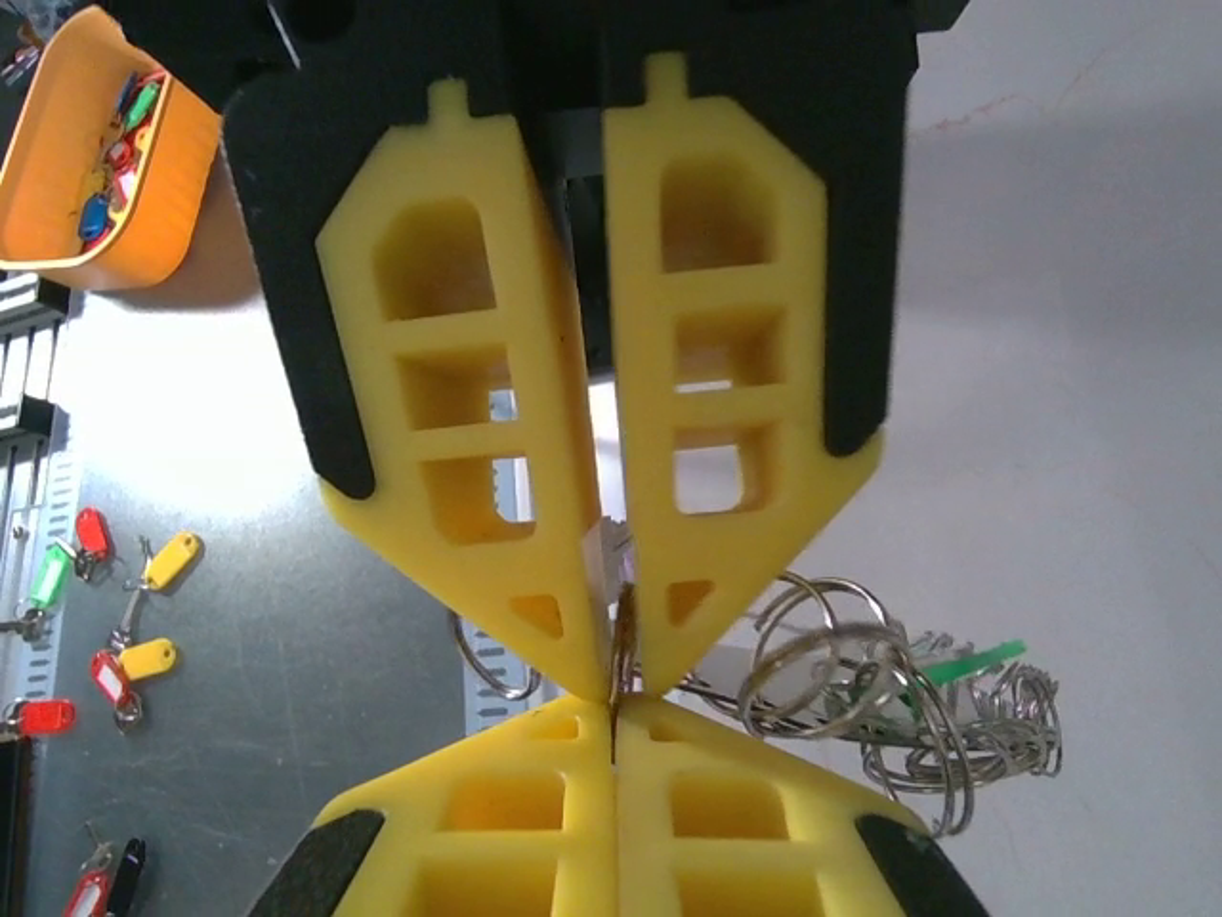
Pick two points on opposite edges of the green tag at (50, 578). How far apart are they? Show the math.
Actual span ≈ 4.4 cm
Opposite edges: (37, 606), (64, 551)
Span in the image = √((64 - 37)² + (606 - 551)²) = 61 px
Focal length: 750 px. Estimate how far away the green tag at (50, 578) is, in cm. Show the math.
Distance = focal length · actual span / span in the image = 750 · 4.4 / 61 = 54.1 cm
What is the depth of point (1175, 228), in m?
0.378
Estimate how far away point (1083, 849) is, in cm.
32.7
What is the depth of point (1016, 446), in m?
0.377
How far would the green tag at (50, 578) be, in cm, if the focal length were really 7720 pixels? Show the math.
Distance = focal length · actual span / span in the image = 7720 · 4.4 / 61 = 556.9 cm
